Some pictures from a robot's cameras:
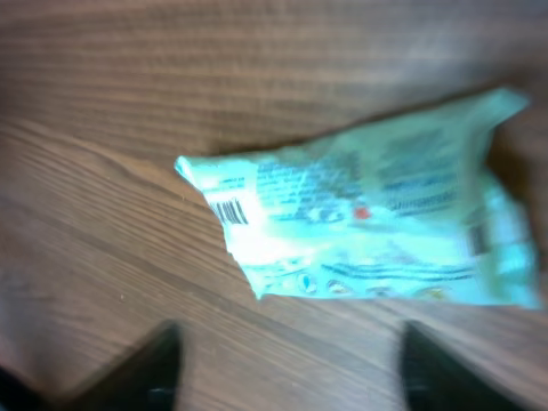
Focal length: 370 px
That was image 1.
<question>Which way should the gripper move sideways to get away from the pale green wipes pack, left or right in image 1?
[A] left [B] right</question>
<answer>A</answer>
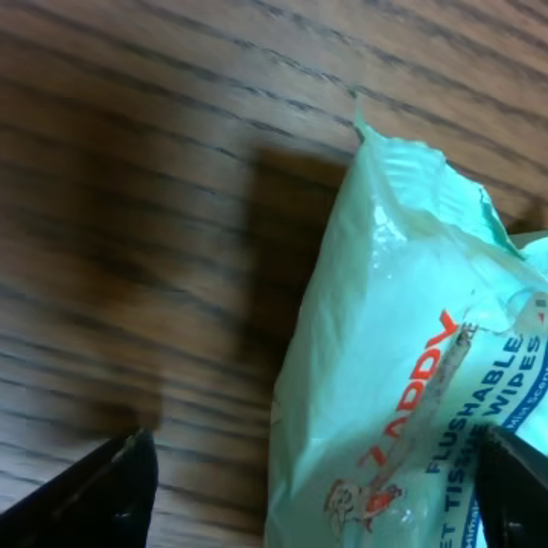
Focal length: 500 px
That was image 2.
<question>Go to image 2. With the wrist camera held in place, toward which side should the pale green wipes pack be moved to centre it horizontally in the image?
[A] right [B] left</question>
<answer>B</answer>
